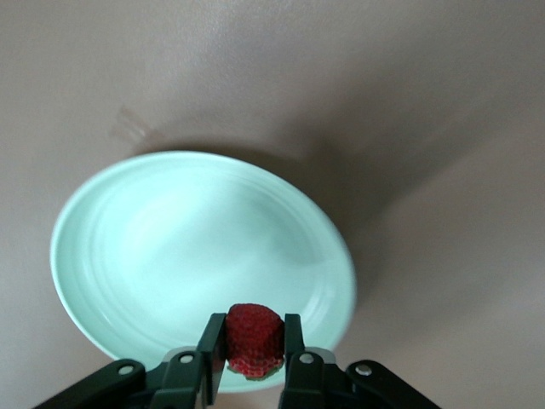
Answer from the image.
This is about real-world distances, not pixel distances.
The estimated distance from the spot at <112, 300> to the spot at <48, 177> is 9.6cm.
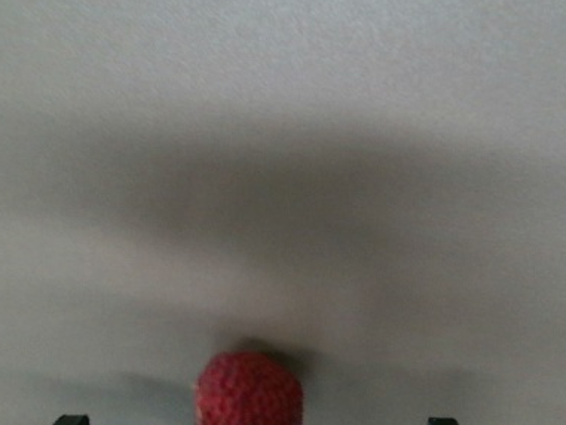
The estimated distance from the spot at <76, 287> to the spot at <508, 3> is 14.2cm.
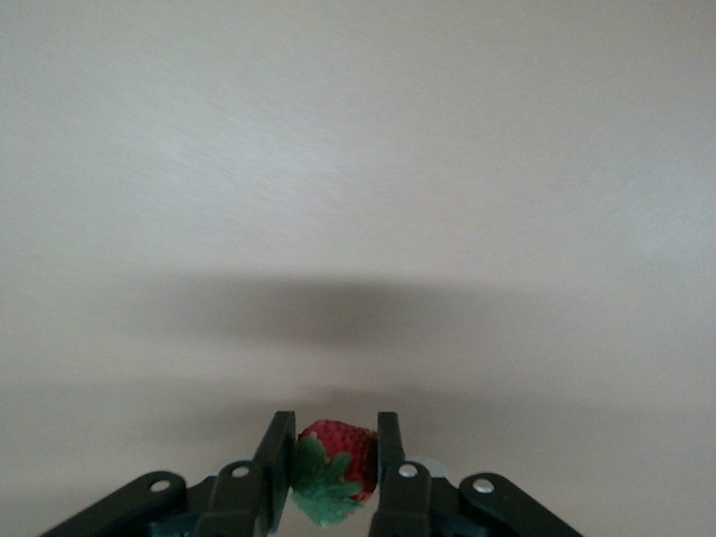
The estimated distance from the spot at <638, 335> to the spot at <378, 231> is 15.5cm.
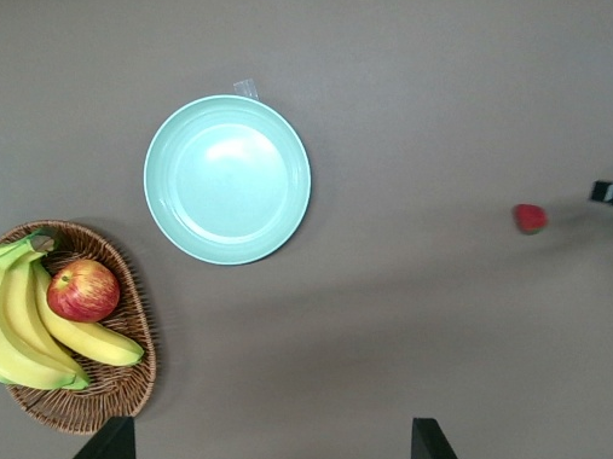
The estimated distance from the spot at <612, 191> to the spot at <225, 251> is 42.3cm.
